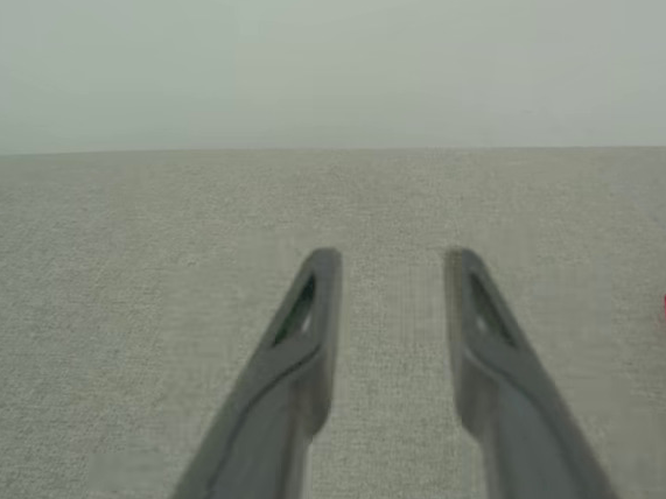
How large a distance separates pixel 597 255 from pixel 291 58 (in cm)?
44.8

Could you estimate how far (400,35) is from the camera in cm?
63.3

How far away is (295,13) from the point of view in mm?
637

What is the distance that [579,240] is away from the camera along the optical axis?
1.197 feet

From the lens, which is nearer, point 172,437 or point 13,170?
point 172,437

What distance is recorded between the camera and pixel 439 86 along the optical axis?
660 millimetres

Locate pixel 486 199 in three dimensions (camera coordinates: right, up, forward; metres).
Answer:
(0.115, 0.038, 0.417)

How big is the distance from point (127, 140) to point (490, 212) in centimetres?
53.5

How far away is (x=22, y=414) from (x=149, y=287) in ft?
0.323

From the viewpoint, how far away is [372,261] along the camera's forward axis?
1.188 ft

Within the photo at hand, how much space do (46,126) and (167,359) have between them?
1.917 feet

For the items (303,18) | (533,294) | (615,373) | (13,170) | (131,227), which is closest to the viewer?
(615,373)

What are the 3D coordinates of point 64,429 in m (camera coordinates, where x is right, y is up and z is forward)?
(-0.127, -0.085, 0.283)

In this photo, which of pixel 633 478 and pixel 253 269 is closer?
pixel 633 478

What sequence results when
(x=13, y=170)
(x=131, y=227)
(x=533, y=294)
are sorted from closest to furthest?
(x=533, y=294)
(x=131, y=227)
(x=13, y=170)

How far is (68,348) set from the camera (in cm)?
32.5

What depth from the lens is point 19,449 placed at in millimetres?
277

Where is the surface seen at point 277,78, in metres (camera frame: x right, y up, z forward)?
(-0.067, 0.207, 0.685)

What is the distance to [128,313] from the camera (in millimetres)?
343

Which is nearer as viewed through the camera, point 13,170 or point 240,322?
point 240,322

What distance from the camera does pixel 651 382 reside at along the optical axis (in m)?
0.271

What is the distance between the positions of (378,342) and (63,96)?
61.7 cm

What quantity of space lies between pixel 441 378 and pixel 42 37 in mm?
659
